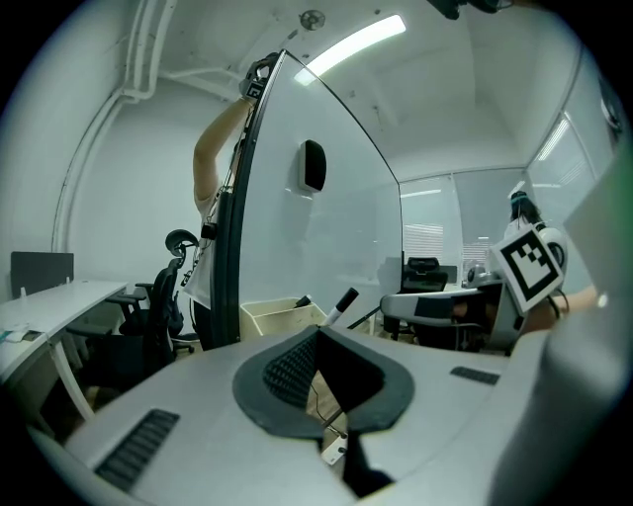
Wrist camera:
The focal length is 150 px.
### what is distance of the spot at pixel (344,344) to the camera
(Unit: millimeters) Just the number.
75

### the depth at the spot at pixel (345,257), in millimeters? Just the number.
438

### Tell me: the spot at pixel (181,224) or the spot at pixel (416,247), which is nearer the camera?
spot at pixel (181,224)

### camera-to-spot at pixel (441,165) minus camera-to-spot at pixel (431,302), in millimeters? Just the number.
1620

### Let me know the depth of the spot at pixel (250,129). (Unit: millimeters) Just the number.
211

